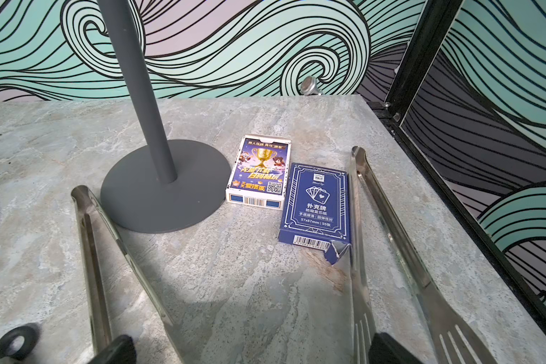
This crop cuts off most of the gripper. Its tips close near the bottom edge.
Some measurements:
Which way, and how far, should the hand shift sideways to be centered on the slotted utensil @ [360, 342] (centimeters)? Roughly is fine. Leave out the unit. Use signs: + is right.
8

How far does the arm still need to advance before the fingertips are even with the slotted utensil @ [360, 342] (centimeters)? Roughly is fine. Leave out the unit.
5

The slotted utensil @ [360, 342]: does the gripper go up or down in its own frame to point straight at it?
down

